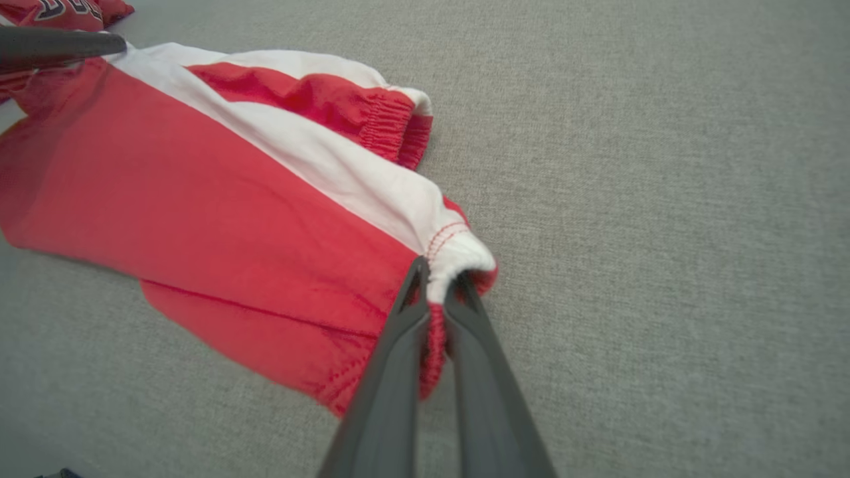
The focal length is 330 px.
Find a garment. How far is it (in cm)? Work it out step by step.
Position in the image: (204, 166)
Opposite edges: (182, 326), (324, 55)
Size in pixels = √((324 - 182)² + (326 - 55)²) = 306 px
Real size ≈ 14.7 cm
Distance from the camera = focal length · real size / size in pixels = 330 · 14.7 / 306 = 15.9 cm
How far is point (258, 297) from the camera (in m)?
0.133
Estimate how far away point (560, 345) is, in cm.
11.0
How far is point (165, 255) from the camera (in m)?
0.150
